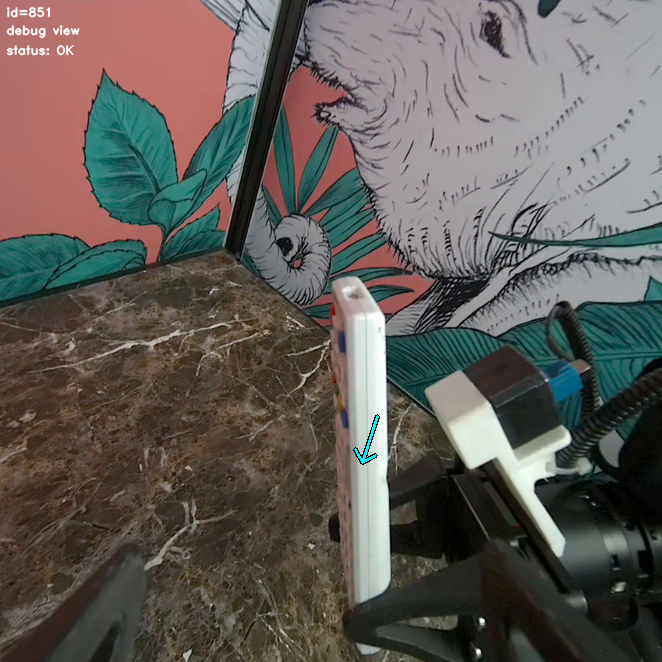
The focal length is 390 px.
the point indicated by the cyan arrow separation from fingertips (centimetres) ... 7
